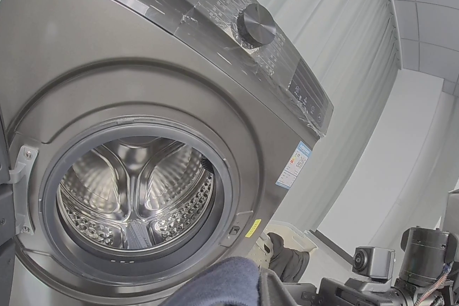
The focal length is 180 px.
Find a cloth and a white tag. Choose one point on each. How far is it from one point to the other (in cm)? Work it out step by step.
Cloth: pixel (288, 262), depth ≈ 69.6 cm
White tag: pixel (290, 170), depth ≈ 42.5 cm
Offset in the image plane ≈ 38.0 cm
Depth offset = 69.6 - 42.5 = 27.1 cm
Total distance = √(offset in the image plane² + depth offset²) = √(38.0² + 27.1²) = 46.7 cm
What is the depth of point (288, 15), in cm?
79.9
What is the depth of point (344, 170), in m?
2.086
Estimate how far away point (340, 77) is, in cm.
129.5
